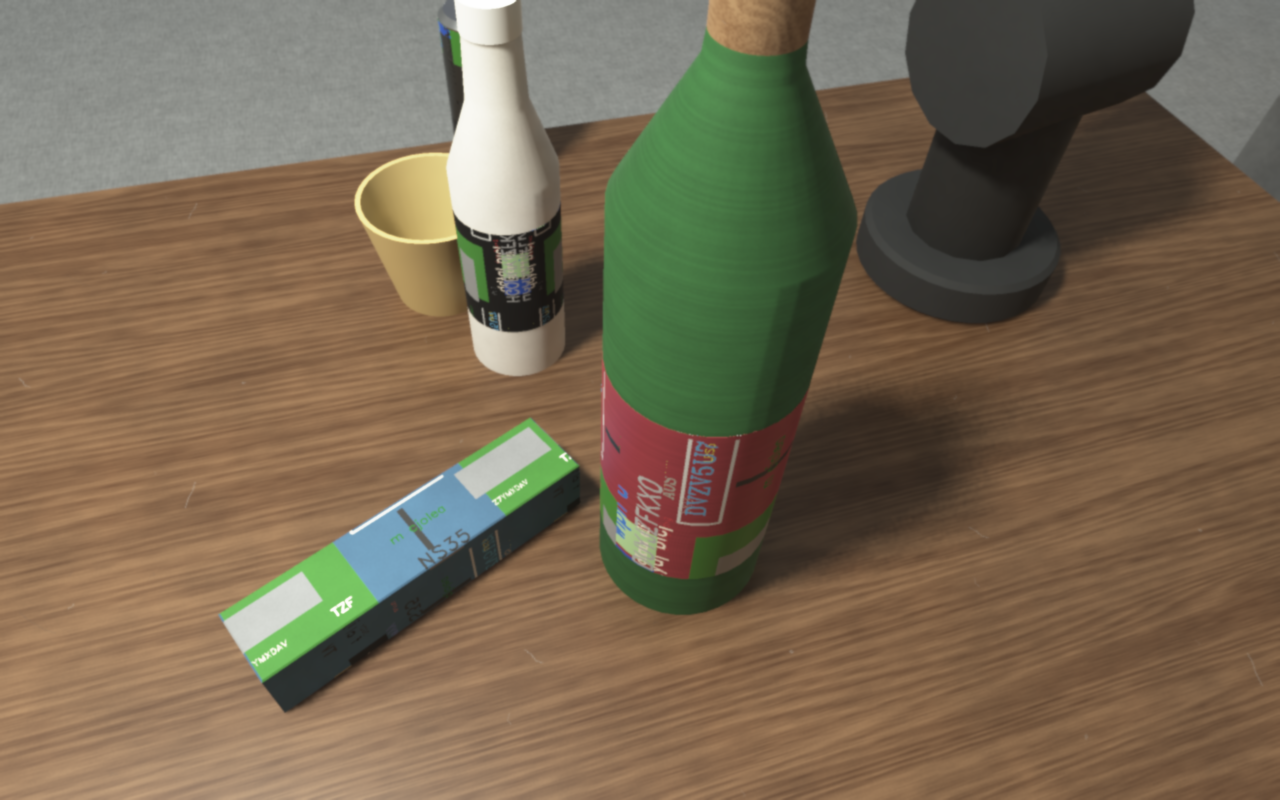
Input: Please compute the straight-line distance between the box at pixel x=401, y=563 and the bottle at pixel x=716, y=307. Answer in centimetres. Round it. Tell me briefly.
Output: approx 23 cm
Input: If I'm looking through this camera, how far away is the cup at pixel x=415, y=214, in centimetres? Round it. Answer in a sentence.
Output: The depth is 59 cm.
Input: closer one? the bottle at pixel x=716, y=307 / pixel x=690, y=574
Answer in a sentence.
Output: It looks like the bottle at pixel x=716, y=307 is nearer.
